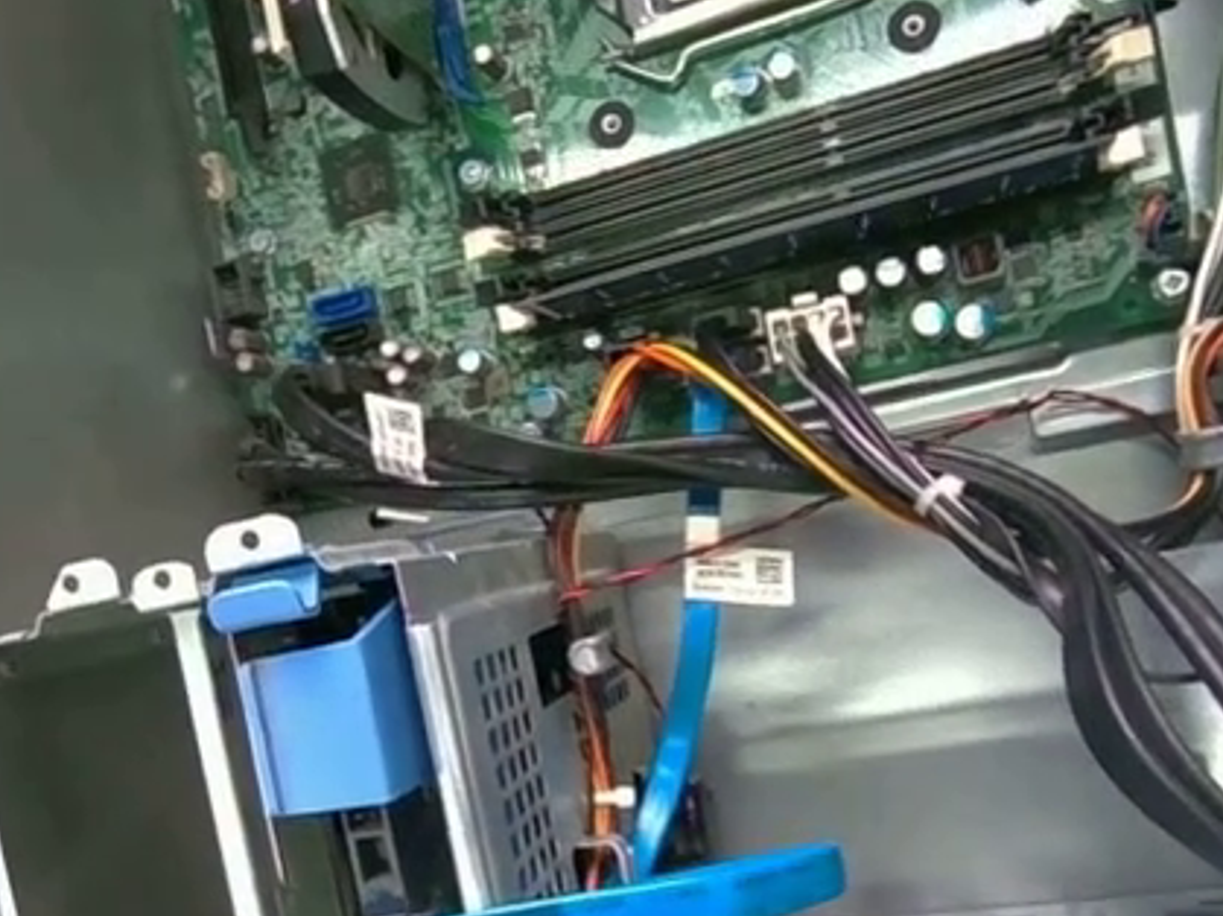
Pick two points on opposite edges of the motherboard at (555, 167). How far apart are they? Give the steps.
Real span ≈ 25.3 cm
Edge pixels: (199, 167), (1177, 167)
Span in the image = 1177 − 199 = 978 px
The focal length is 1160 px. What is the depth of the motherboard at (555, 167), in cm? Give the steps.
Depth = focal length × real span ÷ span in the image = 1160 × 25.3 ÷ 978 = 30.0 cm
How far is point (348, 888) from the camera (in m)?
0.192
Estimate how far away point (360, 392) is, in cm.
30.4
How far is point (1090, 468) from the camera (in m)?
0.283
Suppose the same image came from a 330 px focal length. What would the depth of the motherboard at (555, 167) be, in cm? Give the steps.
Depth = focal length × real span ÷ span in the image = 330 × 25.3 ÷ 978 = 8.5 cm
